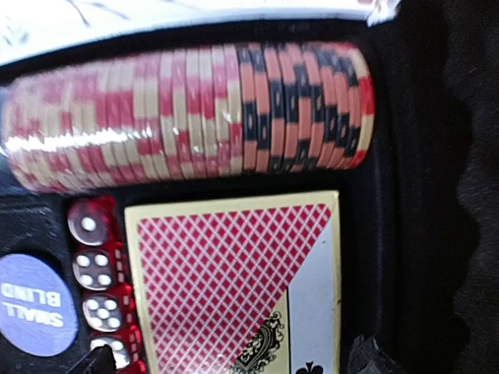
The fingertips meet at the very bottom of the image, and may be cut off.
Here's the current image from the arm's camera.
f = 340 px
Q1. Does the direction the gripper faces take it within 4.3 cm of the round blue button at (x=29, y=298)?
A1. No.

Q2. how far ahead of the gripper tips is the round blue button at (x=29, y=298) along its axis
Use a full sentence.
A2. The forward offset of the round blue button at (x=29, y=298) from the gripper's fingertips along the gripper's pointing direction is 2.6 cm.

